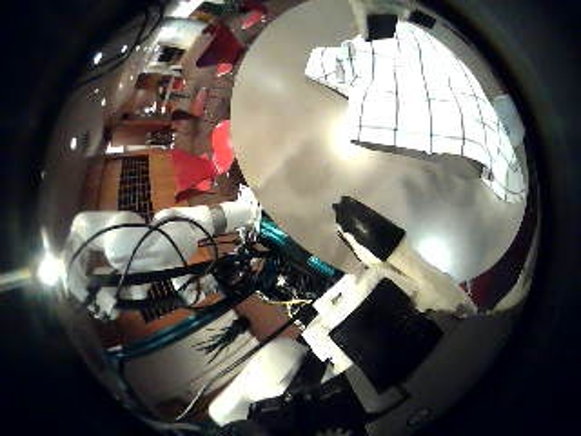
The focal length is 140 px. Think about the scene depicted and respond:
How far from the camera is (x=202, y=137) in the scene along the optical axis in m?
2.112

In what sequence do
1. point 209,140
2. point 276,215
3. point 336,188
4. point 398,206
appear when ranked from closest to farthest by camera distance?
point 398,206 → point 336,188 → point 276,215 → point 209,140

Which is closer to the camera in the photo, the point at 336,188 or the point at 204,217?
the point at 336,188

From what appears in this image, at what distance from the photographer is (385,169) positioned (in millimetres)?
192

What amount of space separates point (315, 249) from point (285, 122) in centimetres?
29.5

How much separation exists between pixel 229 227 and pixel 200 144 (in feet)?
8.700

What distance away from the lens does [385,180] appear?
0.195 meters

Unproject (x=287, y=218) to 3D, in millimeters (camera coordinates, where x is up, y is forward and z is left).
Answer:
(-11, 326, 0)

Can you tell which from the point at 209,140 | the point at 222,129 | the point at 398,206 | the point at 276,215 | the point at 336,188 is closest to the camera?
the point at 398,206

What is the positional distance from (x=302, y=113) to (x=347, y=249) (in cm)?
29.7

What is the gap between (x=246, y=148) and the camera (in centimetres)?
37.0

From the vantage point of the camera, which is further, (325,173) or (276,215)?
(276,215)

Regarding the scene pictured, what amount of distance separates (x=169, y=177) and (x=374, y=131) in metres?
4.254

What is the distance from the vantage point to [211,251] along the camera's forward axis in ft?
8.867

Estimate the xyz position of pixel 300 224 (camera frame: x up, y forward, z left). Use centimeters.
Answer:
(-2.2, 30.8, -2.8)

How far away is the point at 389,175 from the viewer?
0.190 m

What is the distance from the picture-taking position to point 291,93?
25.8 cm

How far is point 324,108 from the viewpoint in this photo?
22.6 centimetres

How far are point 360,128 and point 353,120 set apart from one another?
18 millimetres

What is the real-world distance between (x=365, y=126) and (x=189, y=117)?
1.916 meters

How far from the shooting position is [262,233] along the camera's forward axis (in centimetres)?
51.0

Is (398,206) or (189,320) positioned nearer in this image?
(398,206)

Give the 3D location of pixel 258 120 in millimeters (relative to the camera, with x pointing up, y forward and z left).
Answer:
(253, 327, 79)
